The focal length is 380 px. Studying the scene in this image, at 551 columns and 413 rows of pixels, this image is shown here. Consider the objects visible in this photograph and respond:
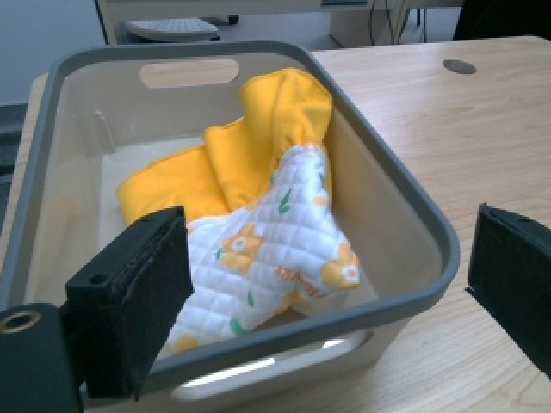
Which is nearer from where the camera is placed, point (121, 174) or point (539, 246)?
point (539, 246)

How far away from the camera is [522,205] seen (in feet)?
1.061

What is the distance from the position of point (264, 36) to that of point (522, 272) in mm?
2106

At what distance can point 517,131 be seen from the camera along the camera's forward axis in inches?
16.16

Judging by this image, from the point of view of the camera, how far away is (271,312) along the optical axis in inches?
7.69

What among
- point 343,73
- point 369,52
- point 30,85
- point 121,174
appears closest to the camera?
point 121,174

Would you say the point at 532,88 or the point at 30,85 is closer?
the point at 532,88

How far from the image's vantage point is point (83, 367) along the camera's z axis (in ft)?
0.217

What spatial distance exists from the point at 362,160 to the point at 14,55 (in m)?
1.419

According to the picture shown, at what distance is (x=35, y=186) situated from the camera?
19.1cm

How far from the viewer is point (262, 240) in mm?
210

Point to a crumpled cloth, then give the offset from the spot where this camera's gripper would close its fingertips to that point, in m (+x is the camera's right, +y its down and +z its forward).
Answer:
(260, 214), offset (-0.023, -0.003, 0.110)

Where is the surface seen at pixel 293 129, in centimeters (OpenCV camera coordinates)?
(1.1, -4.5, 22.0)

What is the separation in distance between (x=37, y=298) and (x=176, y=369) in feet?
0.267

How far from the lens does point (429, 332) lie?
23.5 centimetres

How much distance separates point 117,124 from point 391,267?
10.10 inches

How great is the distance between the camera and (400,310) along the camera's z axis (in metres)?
0.150

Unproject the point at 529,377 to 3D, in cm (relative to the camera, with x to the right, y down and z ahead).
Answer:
(15.3, 10.3, 21.6)
